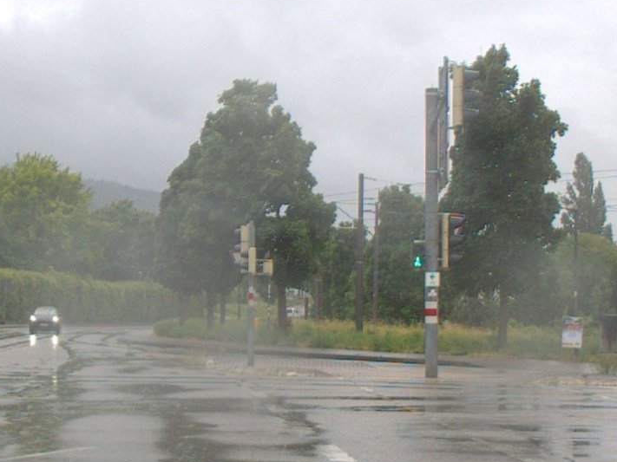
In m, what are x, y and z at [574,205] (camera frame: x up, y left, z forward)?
(0.70, -8.00, 43.53)

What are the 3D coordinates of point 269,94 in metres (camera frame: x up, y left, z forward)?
(4.92, 1.50, 53.37)

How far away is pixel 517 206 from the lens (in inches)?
1766

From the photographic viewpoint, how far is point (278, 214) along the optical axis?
54.1 m

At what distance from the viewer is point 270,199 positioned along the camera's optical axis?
52243mm

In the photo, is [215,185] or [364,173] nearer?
[215,185]

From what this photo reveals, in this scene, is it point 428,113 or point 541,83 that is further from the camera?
point 541,83

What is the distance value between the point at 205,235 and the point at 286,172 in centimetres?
372

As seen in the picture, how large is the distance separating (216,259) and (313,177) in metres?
4.85

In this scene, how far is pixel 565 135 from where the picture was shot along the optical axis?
4501 centimetres

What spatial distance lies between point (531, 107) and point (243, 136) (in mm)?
12161

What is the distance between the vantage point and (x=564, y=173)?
46081mm

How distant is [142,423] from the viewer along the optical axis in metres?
17.4

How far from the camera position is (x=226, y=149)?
5199cm

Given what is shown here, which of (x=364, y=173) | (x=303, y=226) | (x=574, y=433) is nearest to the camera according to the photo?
(x=574, y=433)

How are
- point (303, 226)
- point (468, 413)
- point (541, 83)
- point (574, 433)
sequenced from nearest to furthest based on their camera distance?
point (574, 433) → point (468, 413) → point (541, 83) → point (303, 226)

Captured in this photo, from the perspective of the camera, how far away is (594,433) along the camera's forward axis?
17.2m

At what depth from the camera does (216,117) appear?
53.7 metres

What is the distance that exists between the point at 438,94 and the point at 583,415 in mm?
12501

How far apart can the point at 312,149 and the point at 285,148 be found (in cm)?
189

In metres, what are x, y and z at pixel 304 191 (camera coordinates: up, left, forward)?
(1.45, 0.19, 53.51)

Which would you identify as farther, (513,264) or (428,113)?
(513,264)

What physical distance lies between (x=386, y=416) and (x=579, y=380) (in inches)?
474
